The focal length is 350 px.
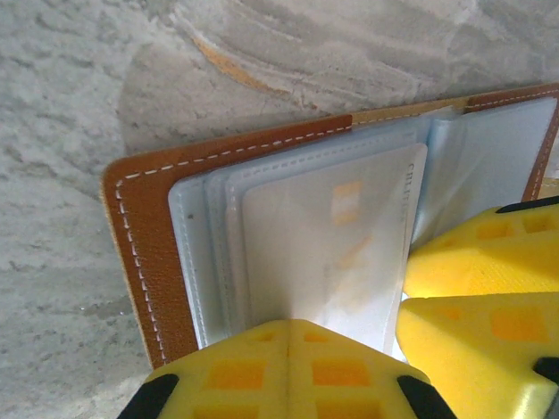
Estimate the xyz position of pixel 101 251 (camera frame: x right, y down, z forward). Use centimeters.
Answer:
(-3.6, 0.9, 7.0)

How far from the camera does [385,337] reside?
0.12 m

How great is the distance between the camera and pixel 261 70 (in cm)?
7.2

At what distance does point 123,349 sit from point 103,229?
33 millimetres

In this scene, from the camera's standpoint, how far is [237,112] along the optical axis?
7.3 centimetres

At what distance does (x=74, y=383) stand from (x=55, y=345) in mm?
13

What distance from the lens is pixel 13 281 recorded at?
0.06 m

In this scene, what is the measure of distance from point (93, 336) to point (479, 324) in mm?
86

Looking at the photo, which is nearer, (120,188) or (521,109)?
(120,188)

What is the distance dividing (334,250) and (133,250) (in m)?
0.05

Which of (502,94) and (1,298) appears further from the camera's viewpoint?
(502,94)

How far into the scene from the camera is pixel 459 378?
0.255ft

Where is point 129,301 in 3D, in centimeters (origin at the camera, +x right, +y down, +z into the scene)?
(-3.4, 2.1, 7.8)

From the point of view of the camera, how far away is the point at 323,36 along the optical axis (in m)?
0.07

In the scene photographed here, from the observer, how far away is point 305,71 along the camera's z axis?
0.252ft

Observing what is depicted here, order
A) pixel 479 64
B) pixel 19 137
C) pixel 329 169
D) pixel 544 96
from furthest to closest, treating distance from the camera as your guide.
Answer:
pixel 544 96, pixel 479 64, pixel 329 169, pixel 19 137

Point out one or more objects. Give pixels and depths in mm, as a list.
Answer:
- whitish card [322,252]: 90 mm

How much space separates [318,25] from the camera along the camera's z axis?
74 mm
